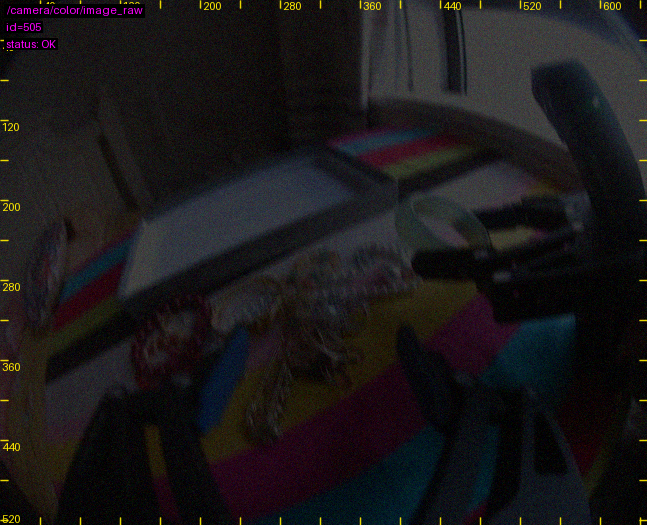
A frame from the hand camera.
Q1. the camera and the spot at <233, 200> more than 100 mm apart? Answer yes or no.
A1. yes

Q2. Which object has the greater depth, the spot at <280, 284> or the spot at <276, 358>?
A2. the spot at <280, 284>

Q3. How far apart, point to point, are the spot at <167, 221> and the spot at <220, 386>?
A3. 302 mm

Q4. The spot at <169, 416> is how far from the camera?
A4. 52 mm

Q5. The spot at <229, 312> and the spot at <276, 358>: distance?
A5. 58 mm

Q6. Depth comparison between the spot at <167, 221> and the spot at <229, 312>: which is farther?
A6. the spot at <167, 221>

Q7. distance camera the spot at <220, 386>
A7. 76 mm

